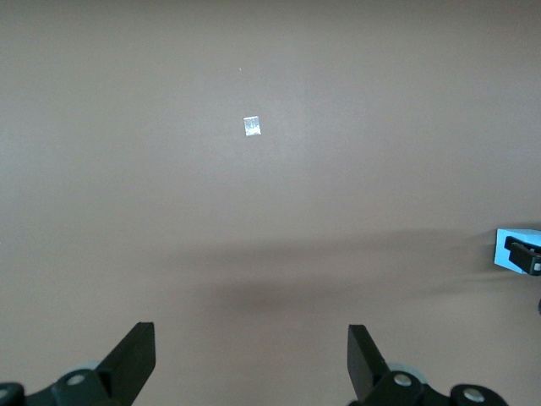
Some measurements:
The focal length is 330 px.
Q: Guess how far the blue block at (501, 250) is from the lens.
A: 541 mm
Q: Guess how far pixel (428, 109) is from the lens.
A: 529 mm
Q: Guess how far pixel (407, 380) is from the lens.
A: 102 mm
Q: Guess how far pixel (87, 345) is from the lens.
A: 581 mm
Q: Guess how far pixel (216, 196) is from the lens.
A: 548 mm
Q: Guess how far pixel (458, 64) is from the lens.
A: 520 mm
